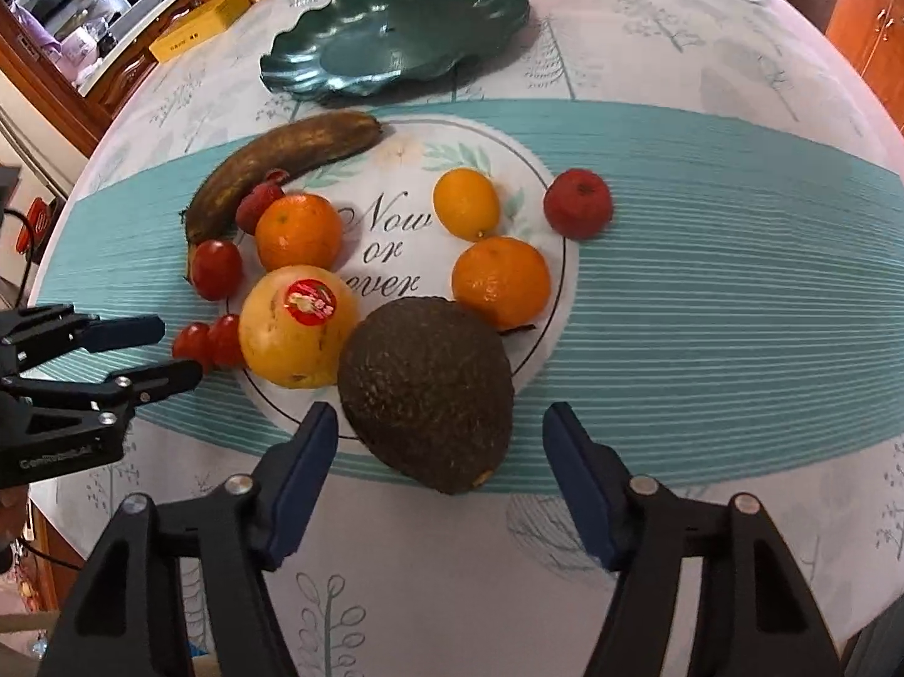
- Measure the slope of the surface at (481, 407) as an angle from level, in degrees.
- ~37 degrees.
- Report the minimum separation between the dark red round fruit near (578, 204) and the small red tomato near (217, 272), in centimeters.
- ~16 centimeters.
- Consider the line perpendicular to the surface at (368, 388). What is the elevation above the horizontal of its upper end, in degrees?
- ~68 degrees.
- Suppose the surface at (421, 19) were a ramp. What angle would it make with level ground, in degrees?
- ~1 degree.
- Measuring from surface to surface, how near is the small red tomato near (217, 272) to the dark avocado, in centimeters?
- ~11 centimeters.
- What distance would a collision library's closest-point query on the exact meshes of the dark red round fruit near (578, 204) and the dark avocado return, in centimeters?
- ~7 centimeters.
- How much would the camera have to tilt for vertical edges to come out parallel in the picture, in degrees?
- ~71 degrees.
